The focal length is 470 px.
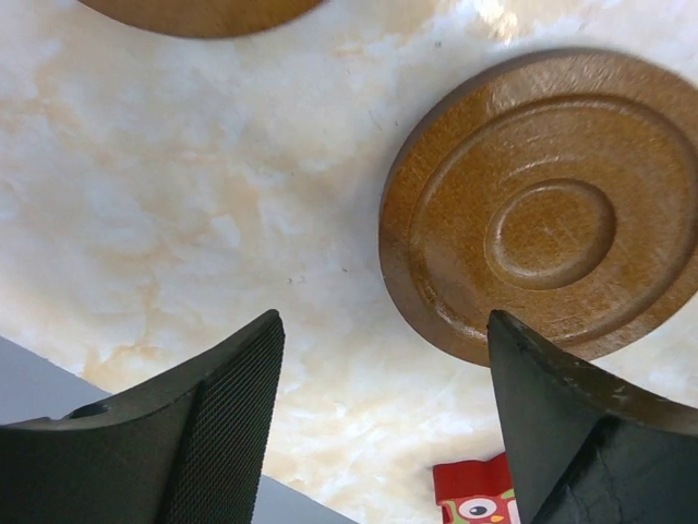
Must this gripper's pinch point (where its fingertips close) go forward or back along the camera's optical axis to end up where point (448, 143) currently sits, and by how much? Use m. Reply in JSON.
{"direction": "back", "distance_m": 0.019}

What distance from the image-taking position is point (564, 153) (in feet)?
0.417

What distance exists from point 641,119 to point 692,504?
0.339ft

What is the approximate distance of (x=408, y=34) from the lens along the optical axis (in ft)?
0.402

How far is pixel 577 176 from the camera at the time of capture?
0.131 metres

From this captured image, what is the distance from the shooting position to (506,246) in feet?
0.477

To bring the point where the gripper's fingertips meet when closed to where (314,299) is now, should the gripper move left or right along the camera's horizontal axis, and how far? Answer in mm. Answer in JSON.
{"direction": "left", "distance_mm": 24}

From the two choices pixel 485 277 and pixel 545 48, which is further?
pixel 485 277

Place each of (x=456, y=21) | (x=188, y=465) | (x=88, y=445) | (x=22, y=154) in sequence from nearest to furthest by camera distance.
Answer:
(x=88, y=445)
(x=188, y=465)
(x=456, y=21)
(x=22, y=154)

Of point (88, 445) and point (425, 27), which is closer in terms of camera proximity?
point (88, 445)

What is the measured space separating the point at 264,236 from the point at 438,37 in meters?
0.082

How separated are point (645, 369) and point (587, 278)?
2.70 inches

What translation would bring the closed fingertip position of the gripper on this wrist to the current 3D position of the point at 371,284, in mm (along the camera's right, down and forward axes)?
(-3, -11, 20)

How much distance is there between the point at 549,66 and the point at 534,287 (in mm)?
70

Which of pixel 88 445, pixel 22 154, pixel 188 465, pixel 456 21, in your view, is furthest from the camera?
pixel 22 154

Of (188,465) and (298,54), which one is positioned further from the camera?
(298,54)

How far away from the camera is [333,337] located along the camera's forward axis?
0.184 m

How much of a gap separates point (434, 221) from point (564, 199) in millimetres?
39

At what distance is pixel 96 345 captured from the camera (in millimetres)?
194

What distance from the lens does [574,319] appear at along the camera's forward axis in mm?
159

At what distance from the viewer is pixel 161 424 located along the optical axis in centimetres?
7.0

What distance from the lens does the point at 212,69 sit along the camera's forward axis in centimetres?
13.1

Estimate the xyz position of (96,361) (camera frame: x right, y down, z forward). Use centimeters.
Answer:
(-10.3, 4.1, 19.9)

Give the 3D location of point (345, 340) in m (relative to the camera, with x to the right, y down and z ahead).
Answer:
(-0.001, 0.030, 0.184)

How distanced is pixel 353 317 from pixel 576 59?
0.363 feet

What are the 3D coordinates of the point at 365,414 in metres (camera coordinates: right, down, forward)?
(0.008, 0.068, 0.209)

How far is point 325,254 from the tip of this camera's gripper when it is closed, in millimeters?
32
